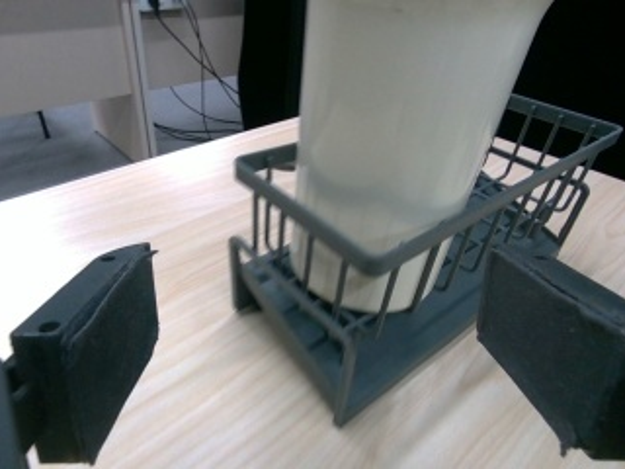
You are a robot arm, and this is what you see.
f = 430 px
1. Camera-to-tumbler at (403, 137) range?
roughly 152 mm
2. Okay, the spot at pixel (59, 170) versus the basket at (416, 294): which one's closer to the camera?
the basket at (416, 294)
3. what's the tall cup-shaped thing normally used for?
holding liquids
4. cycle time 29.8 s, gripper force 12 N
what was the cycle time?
The cycle time was 29.8 s.
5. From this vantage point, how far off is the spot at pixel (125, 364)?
roughly 77 mm
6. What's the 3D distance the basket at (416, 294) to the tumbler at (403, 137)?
roughly 78 mm
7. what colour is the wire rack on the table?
dark grey
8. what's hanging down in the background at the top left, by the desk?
Those are some dark cables.
